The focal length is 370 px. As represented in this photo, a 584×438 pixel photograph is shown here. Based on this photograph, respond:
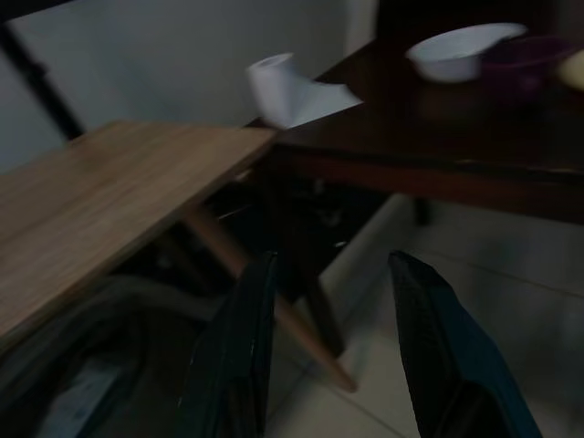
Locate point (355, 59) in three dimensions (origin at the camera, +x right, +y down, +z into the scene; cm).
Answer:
(14.2, -34.8, 83.2)

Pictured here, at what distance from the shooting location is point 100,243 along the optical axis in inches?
18.38

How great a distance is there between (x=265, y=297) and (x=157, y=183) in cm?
52.5

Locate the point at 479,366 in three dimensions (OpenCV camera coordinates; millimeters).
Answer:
(34, 27, 66)

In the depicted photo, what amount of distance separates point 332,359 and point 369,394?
0.132m

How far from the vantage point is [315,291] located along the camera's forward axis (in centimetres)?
82.0

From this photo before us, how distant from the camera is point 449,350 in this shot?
0.069m

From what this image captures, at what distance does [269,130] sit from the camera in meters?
0.621

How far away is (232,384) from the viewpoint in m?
0.063

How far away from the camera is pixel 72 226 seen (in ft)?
1.730

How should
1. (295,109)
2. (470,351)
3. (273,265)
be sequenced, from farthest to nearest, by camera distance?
1. (295,109)
2. (273,265)
3. (470,351)

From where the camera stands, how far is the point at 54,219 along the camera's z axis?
56.5cm

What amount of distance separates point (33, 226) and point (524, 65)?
27.44 inches

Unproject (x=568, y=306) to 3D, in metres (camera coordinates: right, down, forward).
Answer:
(0.623, 0.208, 0.829)

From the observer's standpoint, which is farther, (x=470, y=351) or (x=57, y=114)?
(x=57, y=114)

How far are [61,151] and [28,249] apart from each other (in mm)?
488

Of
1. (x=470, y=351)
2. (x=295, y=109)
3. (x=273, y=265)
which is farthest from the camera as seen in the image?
(x=295, y=109)

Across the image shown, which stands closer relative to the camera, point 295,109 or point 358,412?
point 295,109

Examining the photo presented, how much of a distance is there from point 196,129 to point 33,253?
0.365 m

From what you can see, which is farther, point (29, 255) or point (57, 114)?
point (57, 114)

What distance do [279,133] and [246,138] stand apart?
55 millimetres

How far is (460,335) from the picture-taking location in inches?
2.83

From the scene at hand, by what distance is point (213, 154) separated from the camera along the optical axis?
0.593m
